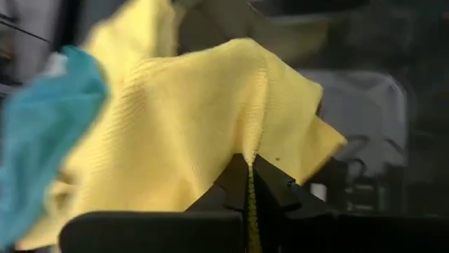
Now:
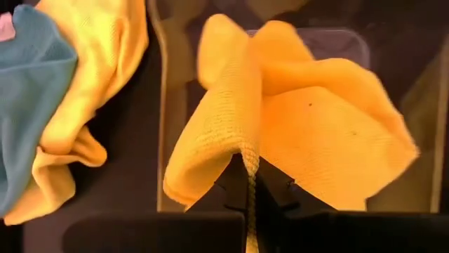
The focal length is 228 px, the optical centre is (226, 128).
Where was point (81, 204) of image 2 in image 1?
hidden
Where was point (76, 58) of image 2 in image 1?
[107, 94]
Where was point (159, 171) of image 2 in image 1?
hidden
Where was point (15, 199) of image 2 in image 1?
[30, 224]
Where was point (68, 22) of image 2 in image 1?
[107, 63]
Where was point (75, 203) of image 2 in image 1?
hidden
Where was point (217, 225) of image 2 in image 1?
on the gripper
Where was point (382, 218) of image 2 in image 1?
on the gripper
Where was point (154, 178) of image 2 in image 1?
hidden
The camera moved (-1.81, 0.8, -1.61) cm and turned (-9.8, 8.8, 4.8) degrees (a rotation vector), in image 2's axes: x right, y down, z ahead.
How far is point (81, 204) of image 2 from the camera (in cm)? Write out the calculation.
Match in image 1: hidden, so can't triangulate
Depth by eye ≈ 29.1 cm
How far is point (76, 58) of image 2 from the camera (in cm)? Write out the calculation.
Match in image 1: (107, 94)
Lens distortion: small
Without the rotation = (107, 94) rotated by (9.8, -8.8, -4.8) degrees = (47, 60)
Disparity in x = 47 - 76 = -29 px
Pixels from centre = 47 - 226 = -179 px
Depth = (focal length · move right - pixels from centre · move ahead) / disparity = (228 · (-1.81) - (-179) · (-1.61)) / (-29) = (-412.68 - 288.19) / (-29) = -700.87 / (-29) = 24.2 cm
